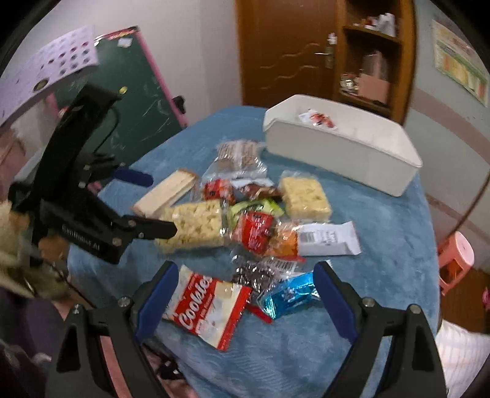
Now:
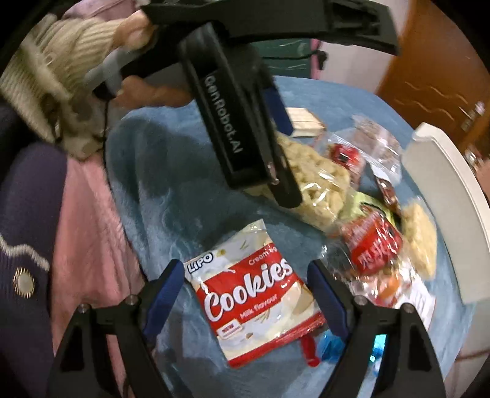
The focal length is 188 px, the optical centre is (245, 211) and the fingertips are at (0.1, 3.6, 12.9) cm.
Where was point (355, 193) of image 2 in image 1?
[229, 209]
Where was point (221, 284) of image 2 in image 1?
[182, 307]
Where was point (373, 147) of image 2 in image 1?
[232, 165]
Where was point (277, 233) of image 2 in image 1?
[197, 265]
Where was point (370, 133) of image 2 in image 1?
[226, 156]
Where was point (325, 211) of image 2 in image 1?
[210, 234]
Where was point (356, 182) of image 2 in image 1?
[229, 200]
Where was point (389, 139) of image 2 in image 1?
[244, 147]
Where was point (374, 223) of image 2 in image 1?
[243, 220]
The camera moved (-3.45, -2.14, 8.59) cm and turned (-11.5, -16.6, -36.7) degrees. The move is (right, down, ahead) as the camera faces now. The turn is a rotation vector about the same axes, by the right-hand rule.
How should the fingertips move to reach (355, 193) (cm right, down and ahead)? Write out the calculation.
In image 1: (229, 209)
Lens distortion: too large to triangulate
Estimated depth: about 15.8 cm
Right of the camera: about 10.6 cm
Down from the camera: about -1.7 cm
Offset = (right, down, depth) - fingertips = (10.6, -1.7, 15.8) - (0.1, 3.6, 12.9) = (10.5, -5.3, 2.9) cm
Between the fingers? no
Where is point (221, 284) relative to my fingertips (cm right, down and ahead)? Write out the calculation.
In image 1: (182, 307)
Lens distortion: too large to triangulate
Estimated depth: about 10.3 cm
Right of the camera: about -1.4 cm
Down from the camera: about 4.3 cm
Offset = (right, down, depth) - fingertips = (-1.4, 4.3, 10.3) - (0.1, 3.6, 12.9) = (-1.5, 0.7, -2.6) cm
Between the fingers? maybe
